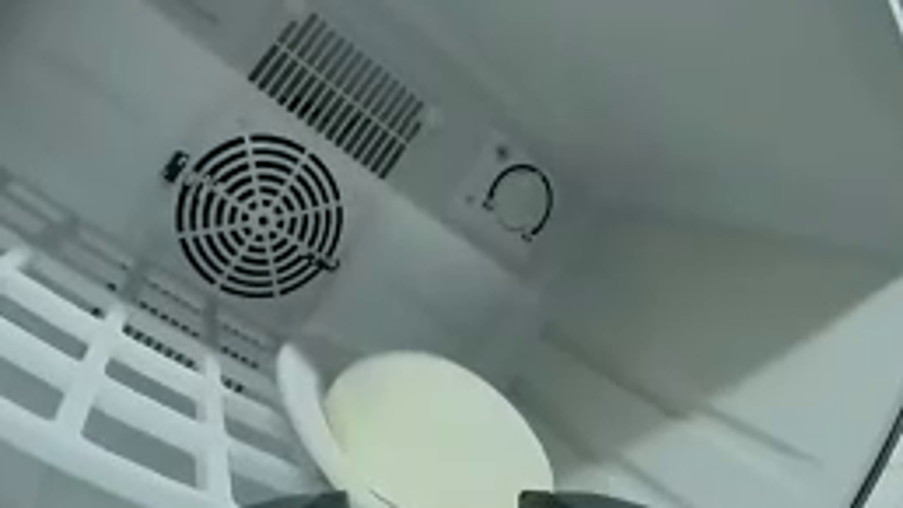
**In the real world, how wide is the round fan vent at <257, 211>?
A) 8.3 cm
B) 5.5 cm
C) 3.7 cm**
A

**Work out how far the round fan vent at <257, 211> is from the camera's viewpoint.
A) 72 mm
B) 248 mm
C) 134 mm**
B

